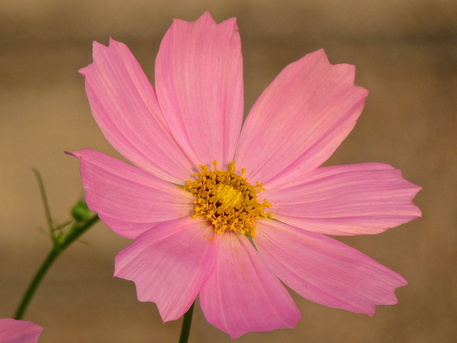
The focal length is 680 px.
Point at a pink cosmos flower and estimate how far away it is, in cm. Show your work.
Pixel: (232, 190)
Edge pixels: (87, 67), (394, 303)
Apparent size = sqrt((394 - 87)**2 + (303 - 67)**2) = 387 px
Real size ~ 7.7 cm
Depth = focal length * real size / apparent size = 680 * 7.7 / 387 = 13.5 cm
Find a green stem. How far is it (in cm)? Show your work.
Pixel: (50, 259)
Edge pixels: (14, 318), (95, 214)
Apparent size = sqrt((95 - 14)**2 + (318 - 214)**2) = 132 px
Real size ~ 2.6 cm
Depth = focal length * real size / apparent size = 680 * 2.6 / 132 = 13.4 cm
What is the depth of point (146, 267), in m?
0.11
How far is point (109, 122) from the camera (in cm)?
12.4
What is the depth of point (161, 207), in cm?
13.0
